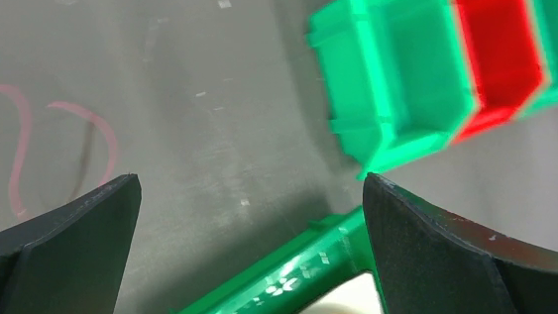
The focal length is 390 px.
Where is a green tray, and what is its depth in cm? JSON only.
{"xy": [387, 42], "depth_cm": 43.5}
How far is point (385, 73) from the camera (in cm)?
43.2
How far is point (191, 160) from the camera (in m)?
0.341
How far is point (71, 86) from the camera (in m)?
0.307
